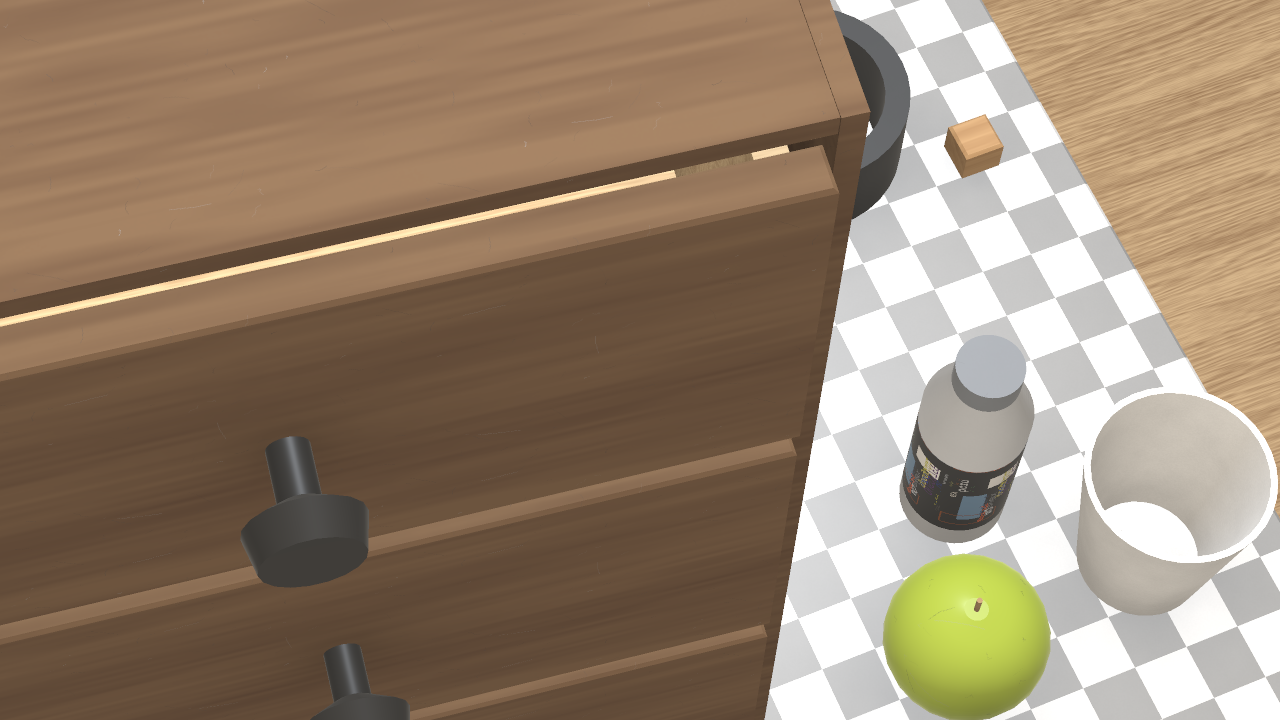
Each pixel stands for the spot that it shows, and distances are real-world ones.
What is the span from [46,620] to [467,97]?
18.1 centimetres

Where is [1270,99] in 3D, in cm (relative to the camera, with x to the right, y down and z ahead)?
(58.2, -24.0, 228.7)

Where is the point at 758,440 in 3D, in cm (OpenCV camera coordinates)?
(2.9, 2.0, 60.2)

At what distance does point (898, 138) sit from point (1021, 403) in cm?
18.8

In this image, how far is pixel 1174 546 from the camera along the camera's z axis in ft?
3.759

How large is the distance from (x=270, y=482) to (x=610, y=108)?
12.0 cm

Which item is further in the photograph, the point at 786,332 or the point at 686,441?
the point at 686,441

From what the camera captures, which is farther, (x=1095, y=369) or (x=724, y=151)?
(x=1095, y=369)

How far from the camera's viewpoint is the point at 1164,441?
1.114 meters

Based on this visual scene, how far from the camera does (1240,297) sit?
2.191m

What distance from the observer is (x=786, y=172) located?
0.505 metres

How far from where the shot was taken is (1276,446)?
6.971 ft

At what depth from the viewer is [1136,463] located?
3.701ft

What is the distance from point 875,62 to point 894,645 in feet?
0.992

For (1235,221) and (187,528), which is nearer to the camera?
(187,528)

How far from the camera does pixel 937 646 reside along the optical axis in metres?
1.060

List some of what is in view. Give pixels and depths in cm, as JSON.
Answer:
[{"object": "cup", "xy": [1169, 497], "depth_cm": 114.6}, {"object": "bottle", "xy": [968, 441], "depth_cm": 106.2}]

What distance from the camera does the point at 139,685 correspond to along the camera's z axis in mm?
635
